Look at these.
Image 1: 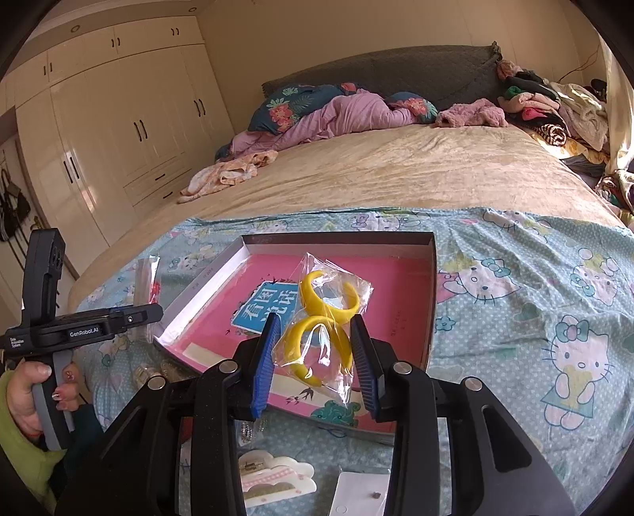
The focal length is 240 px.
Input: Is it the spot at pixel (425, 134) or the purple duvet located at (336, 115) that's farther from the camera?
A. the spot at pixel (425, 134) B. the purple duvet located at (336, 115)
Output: B
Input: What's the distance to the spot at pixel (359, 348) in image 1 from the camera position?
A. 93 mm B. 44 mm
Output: A
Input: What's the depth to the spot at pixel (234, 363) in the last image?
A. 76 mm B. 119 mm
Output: A
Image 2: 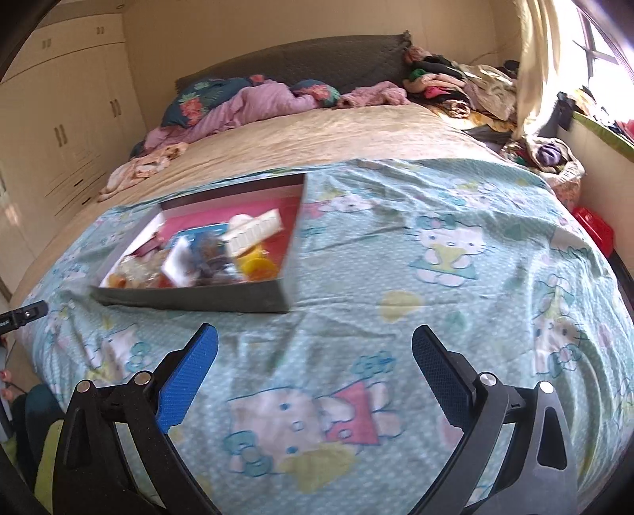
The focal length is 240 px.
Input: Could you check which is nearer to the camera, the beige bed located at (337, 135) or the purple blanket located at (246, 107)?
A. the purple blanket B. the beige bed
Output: B
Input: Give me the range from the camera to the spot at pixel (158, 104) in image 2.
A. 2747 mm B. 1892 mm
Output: B
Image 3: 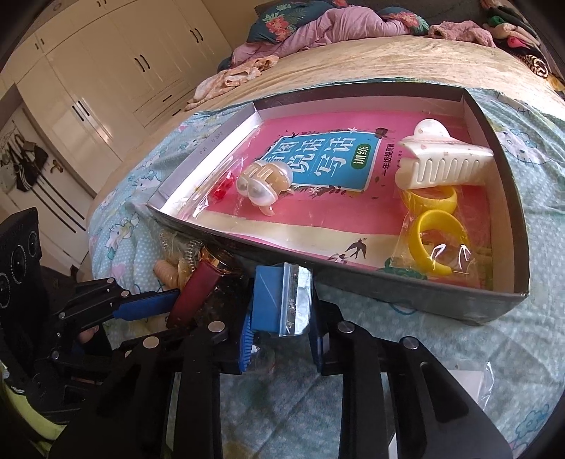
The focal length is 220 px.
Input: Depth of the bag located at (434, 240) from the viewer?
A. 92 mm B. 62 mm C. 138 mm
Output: A
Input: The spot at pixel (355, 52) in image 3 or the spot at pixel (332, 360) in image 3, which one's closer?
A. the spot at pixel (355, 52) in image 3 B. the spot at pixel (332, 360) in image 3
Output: B
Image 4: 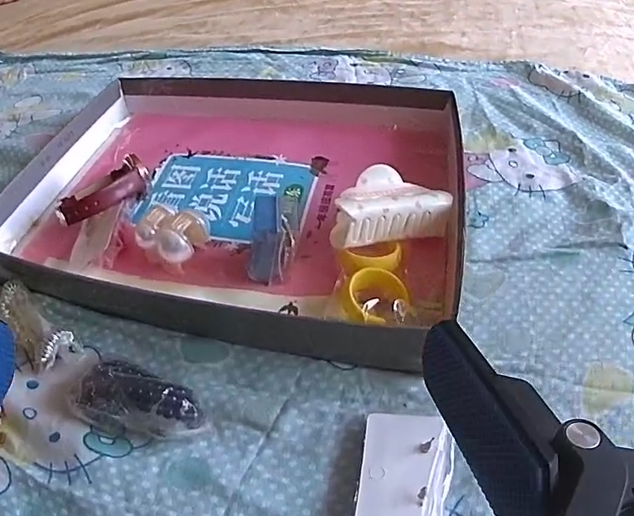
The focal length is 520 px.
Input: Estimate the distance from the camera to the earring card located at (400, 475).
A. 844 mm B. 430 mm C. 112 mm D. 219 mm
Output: D
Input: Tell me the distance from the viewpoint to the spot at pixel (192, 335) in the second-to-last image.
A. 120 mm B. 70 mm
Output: B
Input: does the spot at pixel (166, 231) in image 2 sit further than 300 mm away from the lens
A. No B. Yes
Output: B
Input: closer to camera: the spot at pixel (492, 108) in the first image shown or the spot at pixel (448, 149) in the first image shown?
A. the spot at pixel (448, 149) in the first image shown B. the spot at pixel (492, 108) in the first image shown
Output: A
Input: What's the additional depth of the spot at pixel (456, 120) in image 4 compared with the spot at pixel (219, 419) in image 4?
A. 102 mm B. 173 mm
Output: A
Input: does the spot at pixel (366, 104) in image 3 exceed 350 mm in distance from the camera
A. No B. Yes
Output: A
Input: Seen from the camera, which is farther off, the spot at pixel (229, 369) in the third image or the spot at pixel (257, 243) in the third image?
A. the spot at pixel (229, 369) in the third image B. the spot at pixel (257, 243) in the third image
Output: B
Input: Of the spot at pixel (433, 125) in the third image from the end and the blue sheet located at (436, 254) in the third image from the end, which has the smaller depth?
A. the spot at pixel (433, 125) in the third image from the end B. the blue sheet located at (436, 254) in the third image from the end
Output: B
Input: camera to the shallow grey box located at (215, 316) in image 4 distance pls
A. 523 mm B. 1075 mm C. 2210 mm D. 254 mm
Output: D
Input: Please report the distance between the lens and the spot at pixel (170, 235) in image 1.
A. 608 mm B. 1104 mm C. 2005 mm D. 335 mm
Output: A
